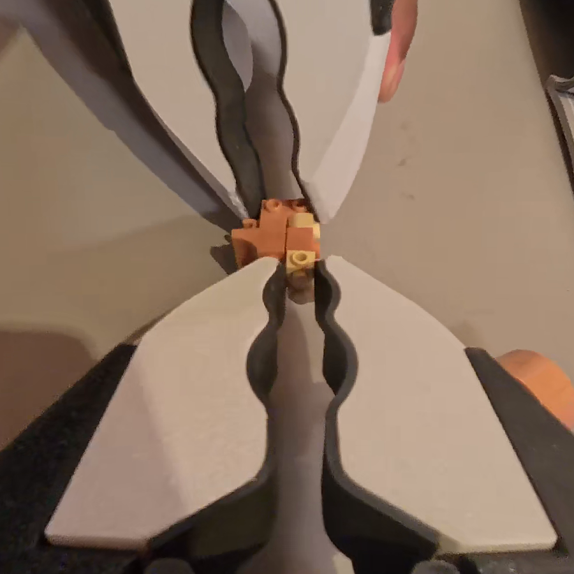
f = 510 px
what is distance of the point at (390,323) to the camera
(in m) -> The camera is 0.101 meters from the point at (390,323).
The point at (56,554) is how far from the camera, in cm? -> 6.2 centimeters, roughly.
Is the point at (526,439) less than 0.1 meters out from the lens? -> Yes
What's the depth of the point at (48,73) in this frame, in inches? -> It's 7.0 inches away.
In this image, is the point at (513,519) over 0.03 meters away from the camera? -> Yes
